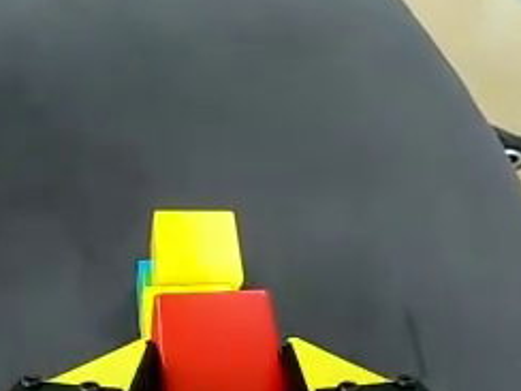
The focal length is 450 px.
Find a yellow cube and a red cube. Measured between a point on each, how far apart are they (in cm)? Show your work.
Yellow cube: pixel (195, 248), depth: about 15.6 cm
Red cube: pixel (214, 336), depth: about 12.0 cm
Gap across the image: about 2.1 cm
Depth gap = 15.6 - 12.0 = 3.6 cm
Straight-line distance = sqrt(gap across the image^2 + depth gap^2) = sqrt(2.1^2 + 3.6^2) = 4.2 cm
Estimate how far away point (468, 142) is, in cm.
37.4
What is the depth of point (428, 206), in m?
0.313
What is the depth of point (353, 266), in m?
0.268
